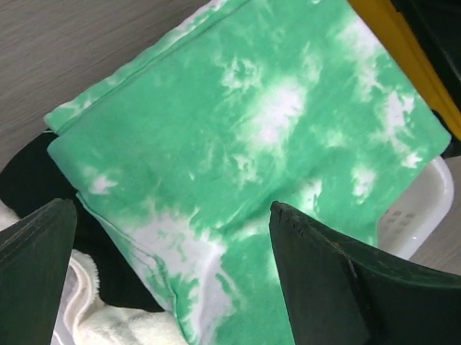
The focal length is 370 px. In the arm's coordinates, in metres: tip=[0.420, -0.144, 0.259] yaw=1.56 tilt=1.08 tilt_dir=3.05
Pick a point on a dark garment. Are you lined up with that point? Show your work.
Dark garment: at (32, 179)
Spot straight below the gripper: (154, 218)
Gap right in the picture: about -0.084 m
Gap up in the picture: about 0.028 m
Picture right, in the arm's axes = (cos(yaw), sin(yaw)) = (cos(1.56), sin(1.56)) = (0.011, 1.000)
Picture up, in the arm's axes = (-sin(yaw), cos(yaw)) = (-1.000, 0.011)
Move = gap right * picture right + gap up * picture up = -0.084 * (0.011, 1.000) + 0.028 * (-1.000, 0.011) = (-0.029, -0.084) m
New position = tip + move = (0.420, -0.144) + (-0.029, -0.084) = (0.391, -0.228) m
Distance to move = sqrt((-0.029)^2 + (-0.084)^2) = 0.089 m
Lined up (within 0.02 m)? 0.089 >= 0.02, so no
